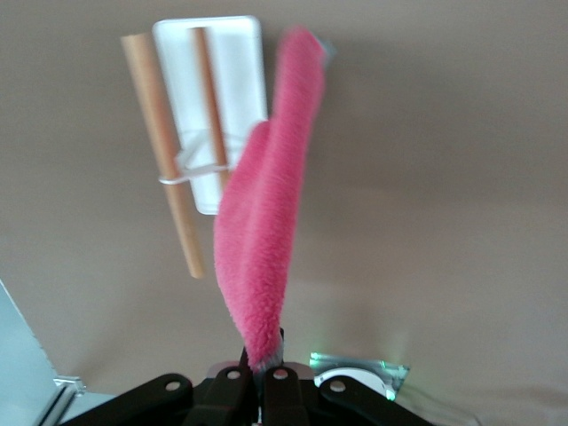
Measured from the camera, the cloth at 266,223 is 15.3 centimetres away.
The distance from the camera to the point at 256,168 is 22.4 centimetres.
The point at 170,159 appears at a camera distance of 30.1 centimetres.
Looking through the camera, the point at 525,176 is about 41.9 centimetres away.
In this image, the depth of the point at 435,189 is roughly 43.9 centimetres.
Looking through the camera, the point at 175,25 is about 34.9 centimetres away.
